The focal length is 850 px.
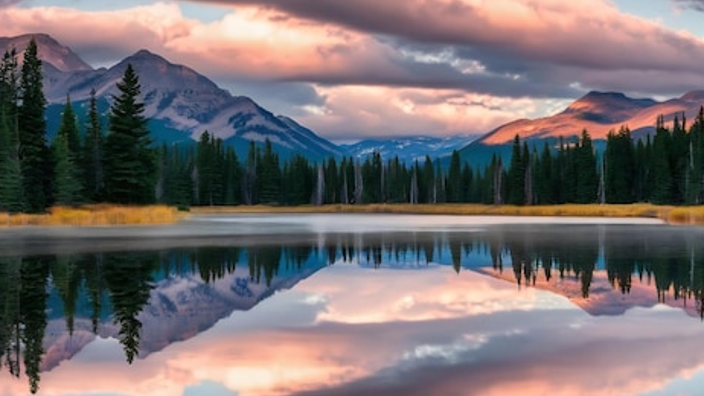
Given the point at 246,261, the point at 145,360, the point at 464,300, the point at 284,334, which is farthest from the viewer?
the point at 246,261

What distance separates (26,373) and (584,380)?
32.9ft

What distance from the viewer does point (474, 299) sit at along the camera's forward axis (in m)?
26.8

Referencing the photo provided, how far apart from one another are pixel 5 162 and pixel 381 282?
5673 cm

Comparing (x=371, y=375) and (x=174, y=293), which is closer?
(x=371, y=375)

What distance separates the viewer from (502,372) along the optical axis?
50.8 ft

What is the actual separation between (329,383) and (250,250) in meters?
35.1

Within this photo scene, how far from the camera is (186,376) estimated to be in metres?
15.4

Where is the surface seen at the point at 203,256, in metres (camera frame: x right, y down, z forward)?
(-7.64, 3.03, 44.47)

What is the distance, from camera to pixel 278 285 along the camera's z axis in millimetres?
31258

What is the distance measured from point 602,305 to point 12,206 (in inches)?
2608

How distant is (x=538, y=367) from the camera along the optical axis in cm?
1588

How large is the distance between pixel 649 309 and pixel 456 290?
7.11 m

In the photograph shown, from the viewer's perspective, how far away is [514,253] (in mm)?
45965

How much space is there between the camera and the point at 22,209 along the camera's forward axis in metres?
80.2

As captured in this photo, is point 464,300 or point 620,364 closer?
point 620,364

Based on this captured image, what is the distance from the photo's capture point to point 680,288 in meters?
29.0

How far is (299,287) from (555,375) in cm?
1648

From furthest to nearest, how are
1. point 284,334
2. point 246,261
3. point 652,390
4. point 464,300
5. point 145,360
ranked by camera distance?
point 246,261 → point 464,300 → point 284,334 → point 145,360 → point 652,390

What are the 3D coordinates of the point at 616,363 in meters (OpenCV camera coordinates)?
(5.16, 3.23, 16.41)

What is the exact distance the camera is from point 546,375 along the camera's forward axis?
15.2m

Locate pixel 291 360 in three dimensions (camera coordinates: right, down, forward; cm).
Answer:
(-118, 320, 1691)

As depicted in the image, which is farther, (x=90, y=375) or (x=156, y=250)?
(x=156, y=250)
